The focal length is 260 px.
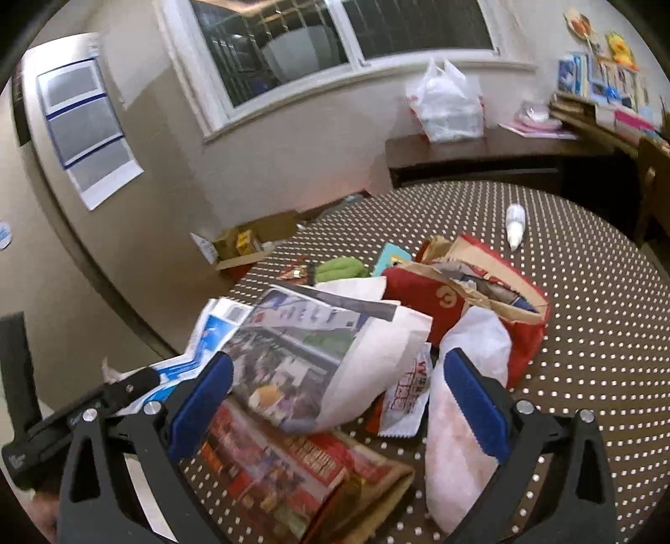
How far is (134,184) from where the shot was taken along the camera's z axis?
678 millimetres

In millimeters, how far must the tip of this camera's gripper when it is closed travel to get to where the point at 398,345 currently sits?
33

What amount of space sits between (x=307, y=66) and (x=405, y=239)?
1191mm

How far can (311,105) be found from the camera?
2.962ft

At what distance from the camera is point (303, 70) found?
0.934m

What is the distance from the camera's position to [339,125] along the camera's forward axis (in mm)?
953

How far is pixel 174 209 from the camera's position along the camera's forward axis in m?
0.894

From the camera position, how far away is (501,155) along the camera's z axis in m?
0.566

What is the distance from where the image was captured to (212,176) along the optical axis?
1186 mm

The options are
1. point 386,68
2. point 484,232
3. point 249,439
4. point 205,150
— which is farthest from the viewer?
point 205,150

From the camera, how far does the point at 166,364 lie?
22.8cm

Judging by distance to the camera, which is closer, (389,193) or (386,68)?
(389,193)

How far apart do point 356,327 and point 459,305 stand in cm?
7.0

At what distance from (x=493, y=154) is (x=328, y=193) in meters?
0.784

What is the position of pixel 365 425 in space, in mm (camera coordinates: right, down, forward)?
(19, 98, 154)

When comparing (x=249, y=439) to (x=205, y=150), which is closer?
(x=249, y=439)

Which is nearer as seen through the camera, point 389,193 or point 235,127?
point 389,193

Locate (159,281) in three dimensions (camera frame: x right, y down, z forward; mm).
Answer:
(-660, 6, 790)

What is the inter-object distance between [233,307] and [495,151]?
78.3 cm

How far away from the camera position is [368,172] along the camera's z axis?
1.084 m

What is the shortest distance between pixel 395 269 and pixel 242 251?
1186 mm

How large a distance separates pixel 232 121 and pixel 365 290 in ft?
4.030

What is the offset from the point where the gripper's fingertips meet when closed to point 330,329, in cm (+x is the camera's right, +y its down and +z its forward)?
(-0.5, -0.6, 2.8)

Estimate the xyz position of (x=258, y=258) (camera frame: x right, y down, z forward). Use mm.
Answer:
(-383, -106, 1202)

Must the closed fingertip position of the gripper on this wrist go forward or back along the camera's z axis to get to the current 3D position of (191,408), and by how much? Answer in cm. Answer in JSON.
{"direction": "back", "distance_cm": 6.0}

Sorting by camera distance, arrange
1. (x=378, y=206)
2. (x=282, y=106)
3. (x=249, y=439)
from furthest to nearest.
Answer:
(x=282, y=106) > (x=378, y=206) > (x=249, y=439)

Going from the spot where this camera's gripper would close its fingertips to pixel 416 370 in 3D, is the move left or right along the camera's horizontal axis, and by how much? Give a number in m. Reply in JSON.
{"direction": "right", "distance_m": 0.051}
